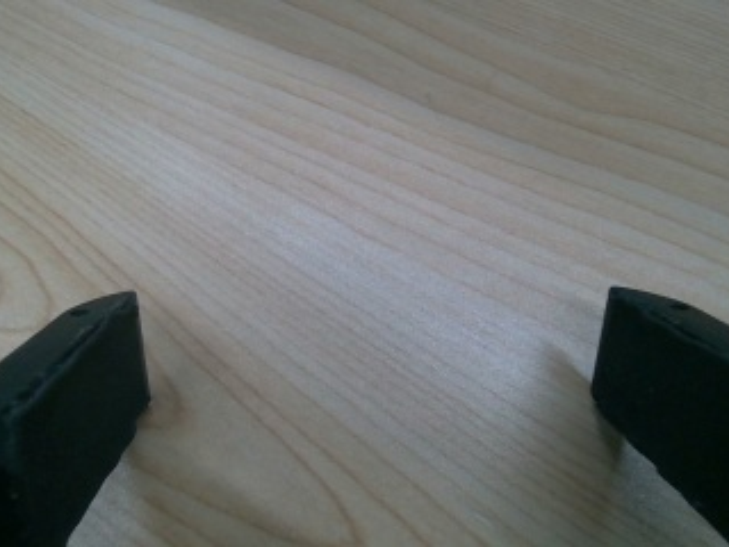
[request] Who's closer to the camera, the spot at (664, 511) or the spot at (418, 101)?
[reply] the spot at (664, 511)
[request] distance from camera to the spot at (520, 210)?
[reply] approximately 128 mm
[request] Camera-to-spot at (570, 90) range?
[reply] approximately 148 mm
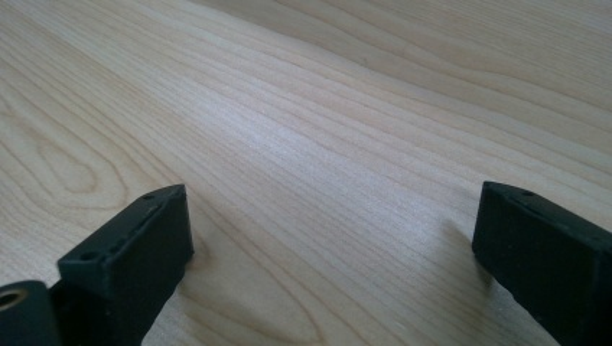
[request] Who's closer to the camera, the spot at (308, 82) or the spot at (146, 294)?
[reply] the spot at (146, 294)
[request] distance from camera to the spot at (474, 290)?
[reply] approximately 99 mm
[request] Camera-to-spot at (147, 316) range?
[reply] approximately 68 mm
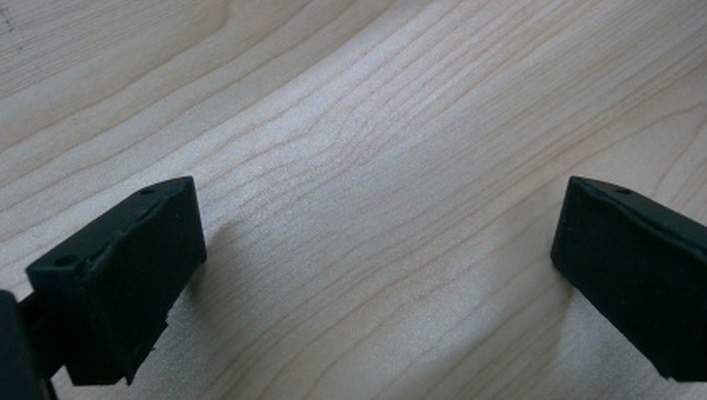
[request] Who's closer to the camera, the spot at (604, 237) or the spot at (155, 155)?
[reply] the spot at (604, 237)
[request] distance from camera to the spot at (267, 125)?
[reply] approximately 110 mm
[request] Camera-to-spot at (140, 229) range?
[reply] approximately 64 mm
